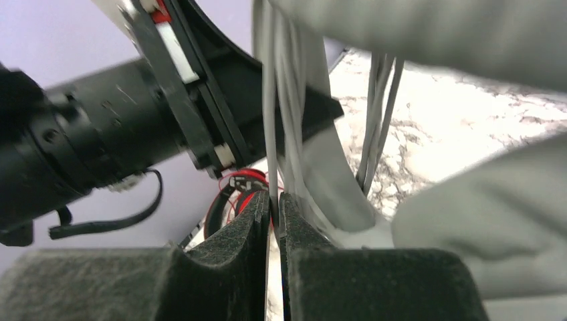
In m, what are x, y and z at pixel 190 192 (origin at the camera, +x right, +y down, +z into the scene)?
(-0.235, 0.074, 0.722)

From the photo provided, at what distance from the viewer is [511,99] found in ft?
1.50

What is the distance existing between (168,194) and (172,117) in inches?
23.53

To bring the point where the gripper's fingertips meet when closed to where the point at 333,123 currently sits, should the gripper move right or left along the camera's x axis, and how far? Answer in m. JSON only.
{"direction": "right", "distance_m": 0.037}

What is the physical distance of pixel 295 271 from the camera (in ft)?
0.11

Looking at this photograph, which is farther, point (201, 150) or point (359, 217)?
point (359, 217)

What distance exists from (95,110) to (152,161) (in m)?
0.04

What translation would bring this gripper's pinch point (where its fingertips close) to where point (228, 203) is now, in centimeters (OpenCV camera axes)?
(-12.9, 7.9, 53.6)

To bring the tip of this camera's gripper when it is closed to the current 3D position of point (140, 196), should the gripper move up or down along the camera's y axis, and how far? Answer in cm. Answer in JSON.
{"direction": "down", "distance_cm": 6.0}

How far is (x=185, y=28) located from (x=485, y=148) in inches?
18.36

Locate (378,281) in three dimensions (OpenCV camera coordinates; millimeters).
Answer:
(10, 13, 31)

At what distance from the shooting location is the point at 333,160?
187 mm

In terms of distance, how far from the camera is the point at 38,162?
0.13 metres

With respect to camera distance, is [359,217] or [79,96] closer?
[79,96]

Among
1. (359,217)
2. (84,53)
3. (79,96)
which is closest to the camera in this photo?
(79,96)

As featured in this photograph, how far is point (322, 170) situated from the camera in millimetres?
183

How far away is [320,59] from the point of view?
0.591ft

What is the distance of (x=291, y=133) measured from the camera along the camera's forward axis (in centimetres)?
16.9

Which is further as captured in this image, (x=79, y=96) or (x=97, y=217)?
(x=97, y=217)

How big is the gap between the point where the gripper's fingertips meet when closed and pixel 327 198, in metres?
0.04

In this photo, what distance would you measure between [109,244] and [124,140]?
649 mm

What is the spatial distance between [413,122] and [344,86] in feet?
0.70

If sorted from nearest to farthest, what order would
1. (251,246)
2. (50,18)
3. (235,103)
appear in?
(251,246) → (235,103) → (50,18)

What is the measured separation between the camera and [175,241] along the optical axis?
75.5 centimetres

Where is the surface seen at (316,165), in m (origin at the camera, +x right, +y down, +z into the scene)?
(0.020, 0.002, 0.183)

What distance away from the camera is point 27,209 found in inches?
5.23

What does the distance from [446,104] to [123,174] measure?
0.54 m
